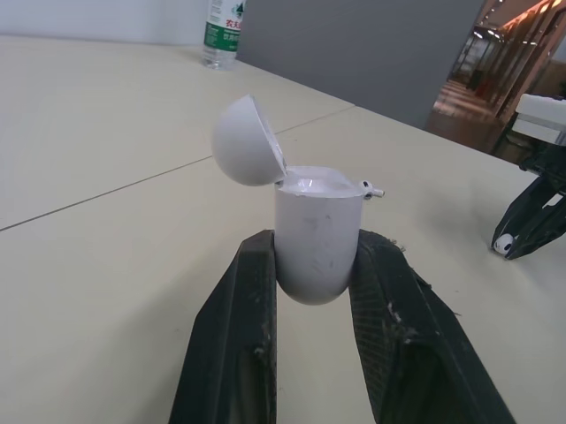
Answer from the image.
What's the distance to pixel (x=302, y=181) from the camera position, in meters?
Around 0.079 m.
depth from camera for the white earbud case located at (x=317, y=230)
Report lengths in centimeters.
7.5 cm from the camera.
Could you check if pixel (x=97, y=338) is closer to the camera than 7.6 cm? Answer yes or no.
no
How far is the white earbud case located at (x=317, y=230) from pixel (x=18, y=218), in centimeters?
Straight line: 19.6 cm.
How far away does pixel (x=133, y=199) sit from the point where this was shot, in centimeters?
It's 23.7 cm away.
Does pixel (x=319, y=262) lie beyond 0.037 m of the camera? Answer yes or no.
yes
